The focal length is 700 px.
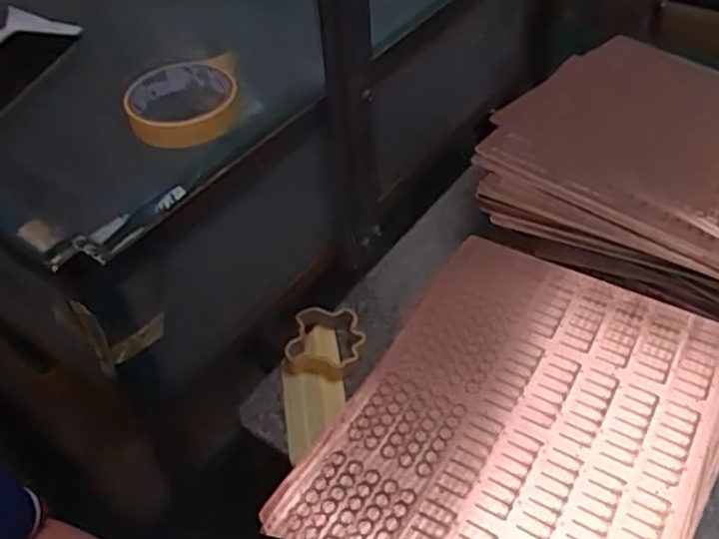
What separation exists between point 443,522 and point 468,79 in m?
0.539

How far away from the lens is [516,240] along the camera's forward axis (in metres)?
0.684

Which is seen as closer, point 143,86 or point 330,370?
point 143,86

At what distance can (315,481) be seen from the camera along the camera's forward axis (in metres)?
0.498

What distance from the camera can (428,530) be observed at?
0.470m

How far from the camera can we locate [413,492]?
488 mm

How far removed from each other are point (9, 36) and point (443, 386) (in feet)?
1.623

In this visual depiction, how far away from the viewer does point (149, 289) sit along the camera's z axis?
497mm

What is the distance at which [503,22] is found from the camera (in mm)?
736

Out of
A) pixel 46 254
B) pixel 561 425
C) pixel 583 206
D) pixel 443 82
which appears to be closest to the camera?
pixel 46 254

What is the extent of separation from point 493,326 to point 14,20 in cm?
51.9

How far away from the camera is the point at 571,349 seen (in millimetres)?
561

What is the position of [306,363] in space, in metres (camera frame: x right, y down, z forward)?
(-0.050, 0.089, 0.659)

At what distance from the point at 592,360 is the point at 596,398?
0.035 meters

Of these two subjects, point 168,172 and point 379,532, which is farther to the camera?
point 168,172

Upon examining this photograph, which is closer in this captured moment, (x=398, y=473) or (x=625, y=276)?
(x=398, y=473)

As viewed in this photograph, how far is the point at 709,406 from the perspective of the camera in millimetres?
520

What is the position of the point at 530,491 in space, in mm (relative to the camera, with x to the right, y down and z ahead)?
(119, 154, 485)

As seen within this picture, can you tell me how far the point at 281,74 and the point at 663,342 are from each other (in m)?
0.414

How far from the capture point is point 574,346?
56.3cm

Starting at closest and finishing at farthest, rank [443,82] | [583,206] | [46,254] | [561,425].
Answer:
[46,254]
[561,425]
[583,206]
[443,82]

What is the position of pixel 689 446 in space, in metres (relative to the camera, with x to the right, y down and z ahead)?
(0.235, 0.126, 0.499)
